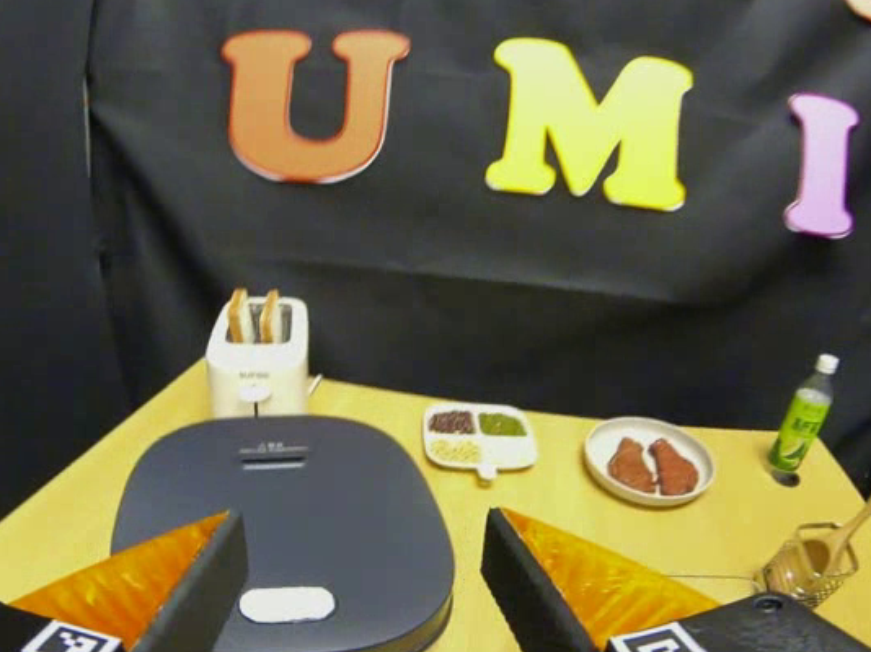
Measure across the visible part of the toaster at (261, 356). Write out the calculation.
Actual size ≈ 12.1 cm
Opposite edges: (206, 358), (307, 355)
Size in the image = √((307 − 206)² + (358 − 355)²) = 101 px
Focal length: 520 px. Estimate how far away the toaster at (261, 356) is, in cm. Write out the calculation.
Depth = focal length × actual size ÷ size in the image = 520 × 12.1 ÷ 101 = 62.3 cm
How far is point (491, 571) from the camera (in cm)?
13.2
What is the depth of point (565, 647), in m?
0.075
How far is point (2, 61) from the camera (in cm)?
61.4
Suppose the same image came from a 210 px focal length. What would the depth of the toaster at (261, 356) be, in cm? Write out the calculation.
Depth = focal length × actual size ÷ size in the image = 210 × 12.1 ÷ 101 = 25.2 cm
